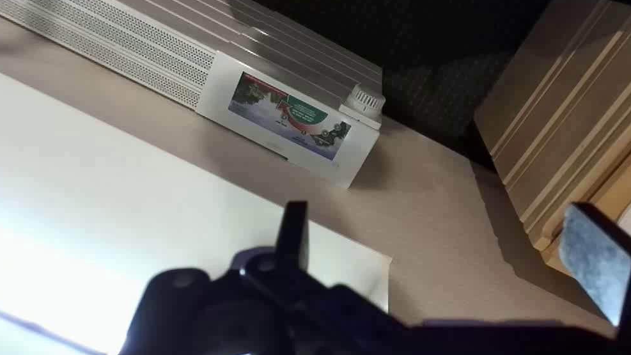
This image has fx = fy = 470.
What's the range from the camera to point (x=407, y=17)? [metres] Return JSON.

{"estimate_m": 1.322}

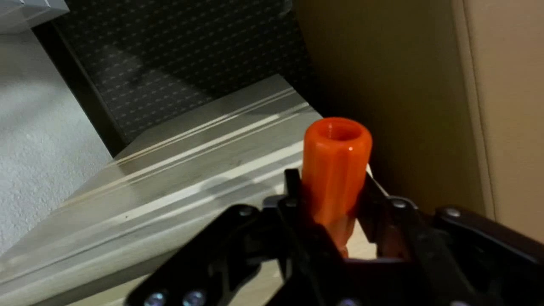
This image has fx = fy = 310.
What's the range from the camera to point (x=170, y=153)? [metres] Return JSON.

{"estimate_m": 0.487}

